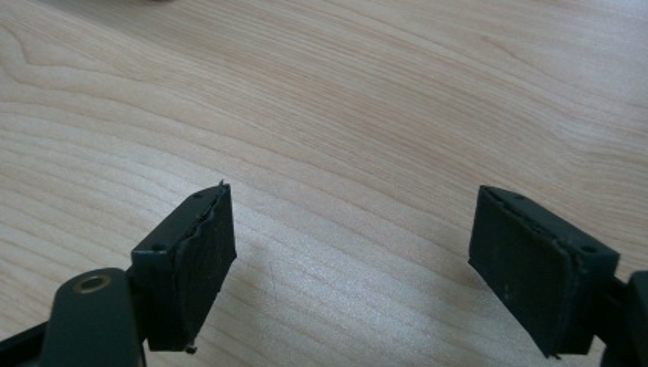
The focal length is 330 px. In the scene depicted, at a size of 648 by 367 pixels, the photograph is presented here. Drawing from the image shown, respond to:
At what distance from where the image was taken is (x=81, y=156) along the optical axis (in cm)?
13.3

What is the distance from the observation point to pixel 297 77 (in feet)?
0.496

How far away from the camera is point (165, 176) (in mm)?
128

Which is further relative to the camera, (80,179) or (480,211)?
(80,179)

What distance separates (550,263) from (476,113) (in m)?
0.090

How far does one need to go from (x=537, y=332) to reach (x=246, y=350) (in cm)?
7.7

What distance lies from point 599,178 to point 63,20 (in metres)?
0.259

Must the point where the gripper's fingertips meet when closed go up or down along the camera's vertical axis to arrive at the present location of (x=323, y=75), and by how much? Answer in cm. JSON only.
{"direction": "up", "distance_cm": 5.6}

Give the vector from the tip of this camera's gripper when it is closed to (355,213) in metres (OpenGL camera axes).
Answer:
(0.003, -0.004, -0.008)

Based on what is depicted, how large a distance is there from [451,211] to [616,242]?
0.056 metres

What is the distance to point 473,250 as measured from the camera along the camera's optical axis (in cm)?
10.9

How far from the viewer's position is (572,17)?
16.7 centimetres

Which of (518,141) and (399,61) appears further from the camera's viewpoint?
(399,61)

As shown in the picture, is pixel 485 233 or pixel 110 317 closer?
pixel 110 317

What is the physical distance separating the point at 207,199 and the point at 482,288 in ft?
0.293

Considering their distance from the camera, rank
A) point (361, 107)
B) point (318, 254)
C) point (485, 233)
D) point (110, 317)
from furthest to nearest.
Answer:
point (361, 107), point (318, 254), point (485, 233), point (110, 317)

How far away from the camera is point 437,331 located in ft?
0.333

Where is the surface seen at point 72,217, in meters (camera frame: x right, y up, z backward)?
(-0.092, -0.013, -0.120)

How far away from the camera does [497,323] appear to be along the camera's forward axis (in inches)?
4.02

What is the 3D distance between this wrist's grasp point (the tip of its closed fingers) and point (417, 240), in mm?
27

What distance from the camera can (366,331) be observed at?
0.334 ft

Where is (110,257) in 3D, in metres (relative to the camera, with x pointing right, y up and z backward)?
(-0.073, -0.026, -0.113)

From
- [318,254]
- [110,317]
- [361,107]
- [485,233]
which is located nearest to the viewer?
[110,317]

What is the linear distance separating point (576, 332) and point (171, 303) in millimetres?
78

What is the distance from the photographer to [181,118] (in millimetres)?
141

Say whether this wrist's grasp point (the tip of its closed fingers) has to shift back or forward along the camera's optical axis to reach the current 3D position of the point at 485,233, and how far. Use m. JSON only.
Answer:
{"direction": "back", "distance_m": 0.026}

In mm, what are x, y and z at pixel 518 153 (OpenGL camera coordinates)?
(77, 12, -130)
